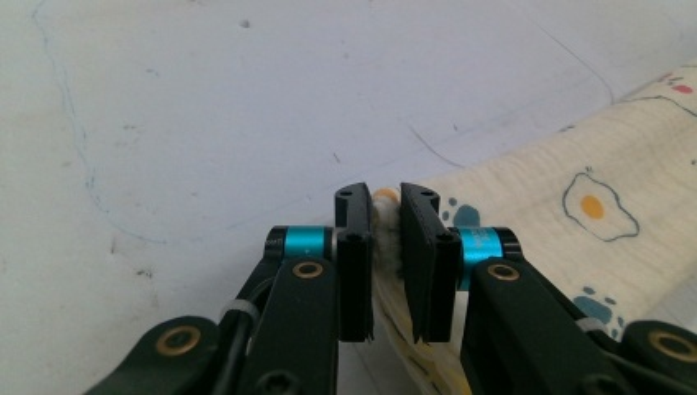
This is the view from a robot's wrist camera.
What depth does the camera see the cloth at pixel 577,198 at?
13.3 centimeters.
Estimate the distance from the camera to the spot at pixel 521,341.
It's about 5.2 centimeters away.
Work out how far the spot at pixel 645,53 is from the camera's viewpoint.
That's 25.6 centimeters.
Camera distance of the spot at pixel 655,218?
About 13.8 centimeters from the camera.
For this image, determine the depth of the spot at pixel 135,252.
About 12.0 centimeters.
